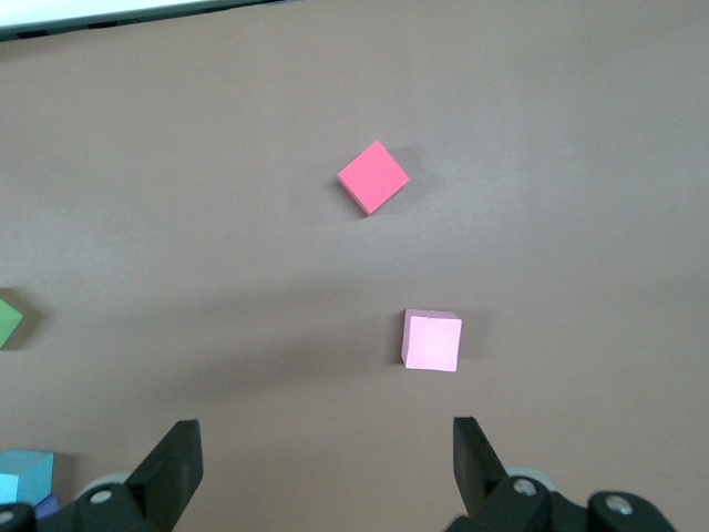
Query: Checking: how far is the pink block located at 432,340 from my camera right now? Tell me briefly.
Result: About 50.1 centimetres.
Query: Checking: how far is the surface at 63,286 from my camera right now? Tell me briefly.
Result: About 56.4 centimetres.
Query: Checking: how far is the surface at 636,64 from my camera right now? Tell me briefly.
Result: About 53.7 centimetres.
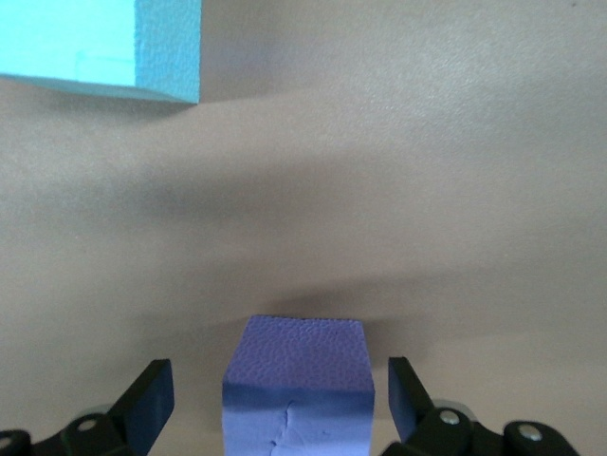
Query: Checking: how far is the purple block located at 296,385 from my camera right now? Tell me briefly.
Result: About 12.9 centimetres.
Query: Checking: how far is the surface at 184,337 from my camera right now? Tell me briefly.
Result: About 20.1 centimetres.
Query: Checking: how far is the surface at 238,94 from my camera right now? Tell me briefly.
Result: About 17.0 centimetres.
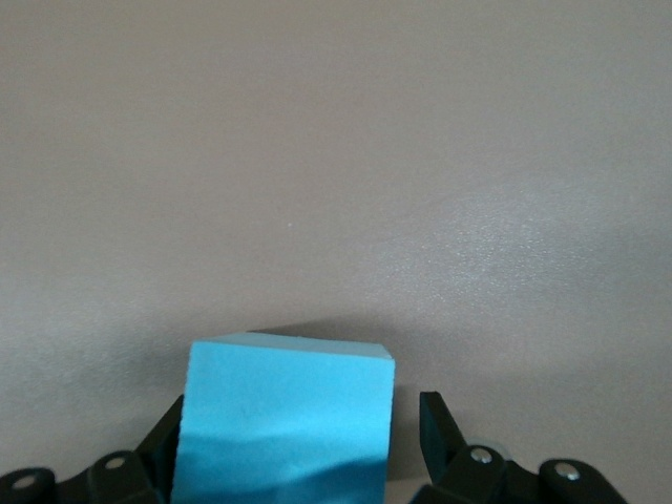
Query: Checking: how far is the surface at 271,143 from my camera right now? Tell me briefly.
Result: About 19.3 centimetres.
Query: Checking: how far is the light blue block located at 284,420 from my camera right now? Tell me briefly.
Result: About 11.3 centimetres.
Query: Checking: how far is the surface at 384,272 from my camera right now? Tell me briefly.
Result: About 18.3 centimetres.
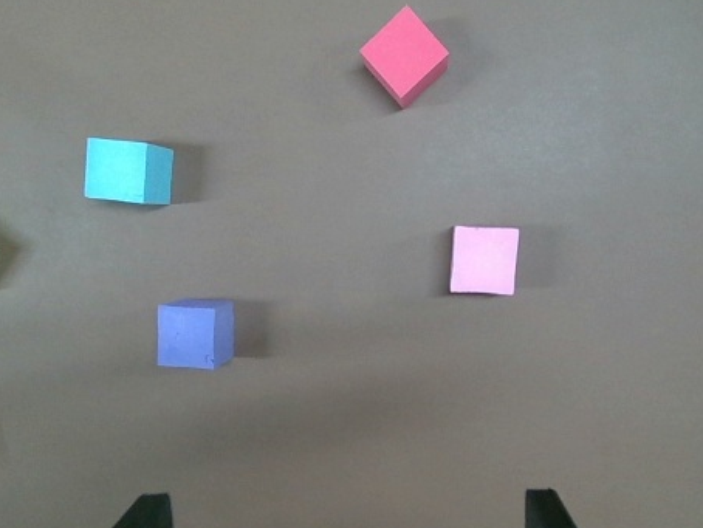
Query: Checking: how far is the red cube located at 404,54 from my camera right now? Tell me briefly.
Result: About 55.1 centimetres.
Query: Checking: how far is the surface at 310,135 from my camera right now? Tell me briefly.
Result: About 63.2 centimetres.
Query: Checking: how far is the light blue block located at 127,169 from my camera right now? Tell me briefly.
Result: About 60.1 centimetres.
